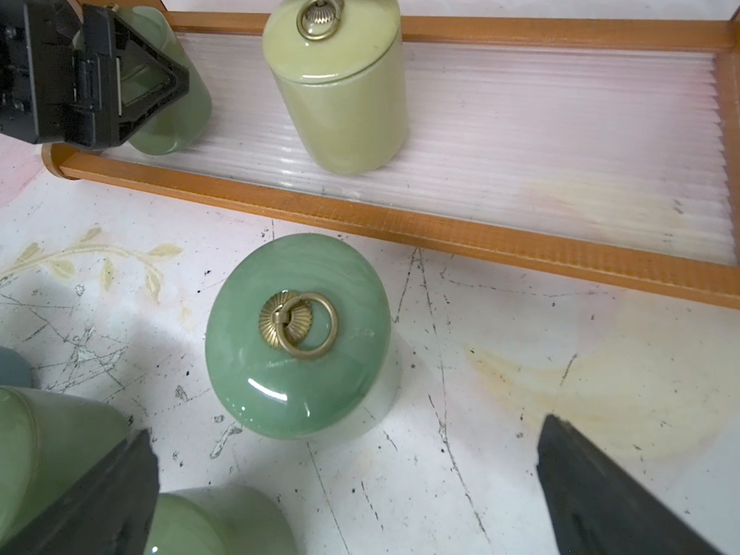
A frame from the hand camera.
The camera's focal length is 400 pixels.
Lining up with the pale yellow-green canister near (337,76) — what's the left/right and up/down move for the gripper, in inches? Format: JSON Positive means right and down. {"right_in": -0.2, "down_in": -2.3}
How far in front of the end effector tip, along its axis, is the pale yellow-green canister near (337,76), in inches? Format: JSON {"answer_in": 5.9}
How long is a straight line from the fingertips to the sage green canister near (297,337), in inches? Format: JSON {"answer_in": 2.4}
